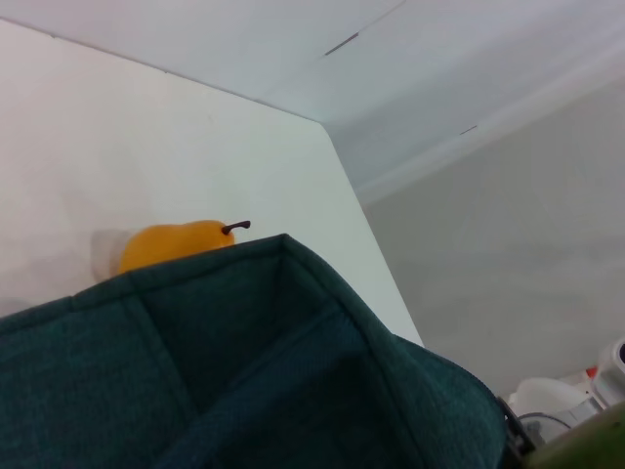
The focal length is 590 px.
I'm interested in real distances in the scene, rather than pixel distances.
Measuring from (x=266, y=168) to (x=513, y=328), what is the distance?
1.14m

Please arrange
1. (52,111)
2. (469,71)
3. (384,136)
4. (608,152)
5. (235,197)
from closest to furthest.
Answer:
1. (52,111)
2. (235,197)
3. (469,71)
4. (384,136)
5. (608,152)

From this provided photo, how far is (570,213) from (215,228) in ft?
4.39

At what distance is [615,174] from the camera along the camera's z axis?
144.7 cm

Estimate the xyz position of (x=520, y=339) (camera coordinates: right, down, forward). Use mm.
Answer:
(568, 272, 1594)

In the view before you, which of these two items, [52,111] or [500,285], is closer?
[52,111]

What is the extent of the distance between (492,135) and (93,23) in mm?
1160

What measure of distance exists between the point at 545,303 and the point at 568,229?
20.4 centimetres

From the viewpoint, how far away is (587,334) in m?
1.55

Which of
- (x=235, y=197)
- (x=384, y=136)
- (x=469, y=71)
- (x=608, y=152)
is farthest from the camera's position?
(x=608, y=152)

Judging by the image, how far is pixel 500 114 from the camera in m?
1.27

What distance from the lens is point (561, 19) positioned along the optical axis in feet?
2.80

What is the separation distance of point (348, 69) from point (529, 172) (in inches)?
36.24

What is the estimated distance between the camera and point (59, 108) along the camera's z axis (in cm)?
42.3

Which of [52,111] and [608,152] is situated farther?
[608,152]

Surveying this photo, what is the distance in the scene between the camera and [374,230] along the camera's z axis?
1.66 metres

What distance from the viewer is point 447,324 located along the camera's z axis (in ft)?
5.38

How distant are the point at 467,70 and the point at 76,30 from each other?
63.0 cm

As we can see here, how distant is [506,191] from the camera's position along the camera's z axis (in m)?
1.52

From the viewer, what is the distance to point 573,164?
146.8 centimetres

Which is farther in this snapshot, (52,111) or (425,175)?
(425,175)

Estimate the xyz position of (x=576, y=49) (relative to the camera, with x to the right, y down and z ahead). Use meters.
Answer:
(0.464, -0.323, 1.031)

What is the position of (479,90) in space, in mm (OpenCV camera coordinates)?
(303, -257, 1044)
